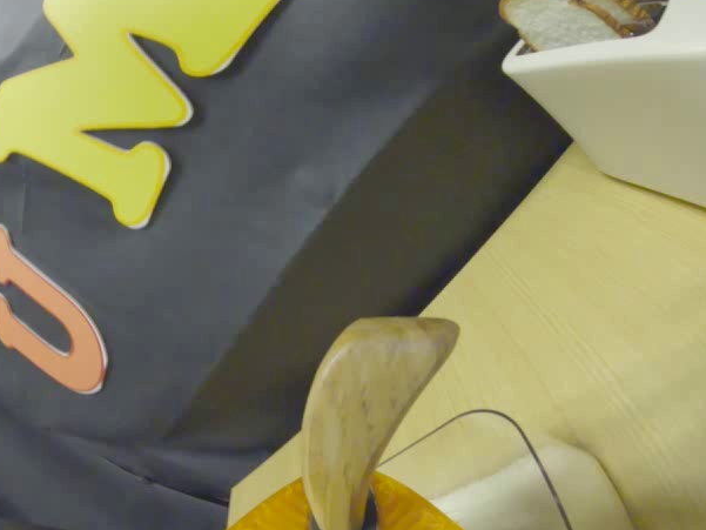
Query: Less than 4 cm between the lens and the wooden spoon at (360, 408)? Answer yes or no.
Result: no
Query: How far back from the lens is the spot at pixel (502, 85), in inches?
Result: About 13 in.
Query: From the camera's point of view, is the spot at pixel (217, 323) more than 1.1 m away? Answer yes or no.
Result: no
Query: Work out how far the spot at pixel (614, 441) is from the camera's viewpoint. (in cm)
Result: 19 cm, roughly.
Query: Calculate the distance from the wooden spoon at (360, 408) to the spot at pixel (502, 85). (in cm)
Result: Somewhere around 38 cm.
